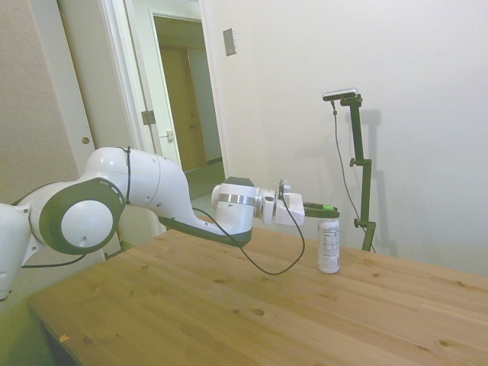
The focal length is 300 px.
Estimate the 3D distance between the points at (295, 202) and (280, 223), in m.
0.098
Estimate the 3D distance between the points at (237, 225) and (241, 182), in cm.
10.5
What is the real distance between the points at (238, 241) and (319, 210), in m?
0.245
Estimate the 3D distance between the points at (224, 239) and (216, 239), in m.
0.019
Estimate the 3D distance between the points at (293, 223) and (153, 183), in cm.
36.0
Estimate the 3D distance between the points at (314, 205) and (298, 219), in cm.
12.2
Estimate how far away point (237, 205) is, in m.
0.732
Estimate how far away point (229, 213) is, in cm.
73.1
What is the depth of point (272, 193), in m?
0.823
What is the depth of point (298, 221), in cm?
75.2
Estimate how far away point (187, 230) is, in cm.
65.8
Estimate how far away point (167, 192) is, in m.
0.604
